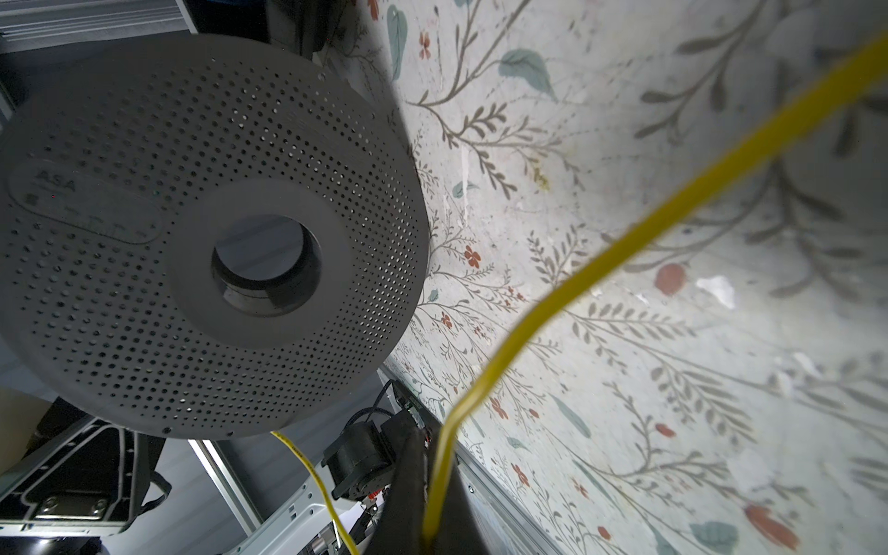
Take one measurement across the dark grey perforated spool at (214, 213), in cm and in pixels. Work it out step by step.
Physical size ~ 19.2 cm
Edges: (214, 36), (214, 437)
Size in the image = 437 - 36 = 401 px
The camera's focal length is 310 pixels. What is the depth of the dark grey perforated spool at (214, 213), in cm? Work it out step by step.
Distance from the camera = focal length * physical size / size in the image = 310 * 19.2 / 401 = 14.8 cm
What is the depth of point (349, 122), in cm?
16.8
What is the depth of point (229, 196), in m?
0.15
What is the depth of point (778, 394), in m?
0.08
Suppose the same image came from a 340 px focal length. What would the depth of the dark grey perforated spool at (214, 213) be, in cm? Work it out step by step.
Distance from the camera = focal length * physical size / size in the image = 340 * 19.2 / 401 = 16.3 cm
